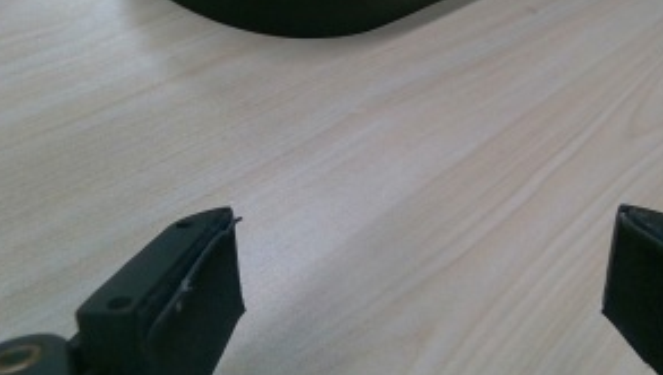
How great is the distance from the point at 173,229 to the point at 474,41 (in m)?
0.177

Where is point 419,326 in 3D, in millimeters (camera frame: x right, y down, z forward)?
(27, 43, 148)

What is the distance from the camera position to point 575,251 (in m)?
0.172

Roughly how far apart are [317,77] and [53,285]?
0.112 metres

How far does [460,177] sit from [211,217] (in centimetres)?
11.2

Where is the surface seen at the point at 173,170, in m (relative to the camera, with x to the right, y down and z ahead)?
(-0.050, -0.005, 0.160)

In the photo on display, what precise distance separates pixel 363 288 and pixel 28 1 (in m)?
0.155

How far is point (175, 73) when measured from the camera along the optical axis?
0.181 m

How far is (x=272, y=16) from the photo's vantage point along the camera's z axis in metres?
0.190

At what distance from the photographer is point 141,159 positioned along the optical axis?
0.160 metres

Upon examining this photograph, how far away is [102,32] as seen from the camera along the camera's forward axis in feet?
0.602

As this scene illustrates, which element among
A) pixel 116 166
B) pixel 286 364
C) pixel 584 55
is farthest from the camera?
pixel 584 55

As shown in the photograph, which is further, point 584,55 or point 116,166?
point 584,55

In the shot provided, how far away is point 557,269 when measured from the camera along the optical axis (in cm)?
16.7

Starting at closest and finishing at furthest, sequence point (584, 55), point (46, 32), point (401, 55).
point (46, 32) → point (401, 55) → point (584, 55)

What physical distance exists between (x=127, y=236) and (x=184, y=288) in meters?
0.078

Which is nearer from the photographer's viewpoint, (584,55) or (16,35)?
(16,35)

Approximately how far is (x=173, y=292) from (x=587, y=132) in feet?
0.633

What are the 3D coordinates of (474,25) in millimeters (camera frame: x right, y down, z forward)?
(67, -76, 228)

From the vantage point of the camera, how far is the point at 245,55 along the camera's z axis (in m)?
0.191

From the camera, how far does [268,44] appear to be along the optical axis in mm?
196

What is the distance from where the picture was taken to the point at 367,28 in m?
0.210
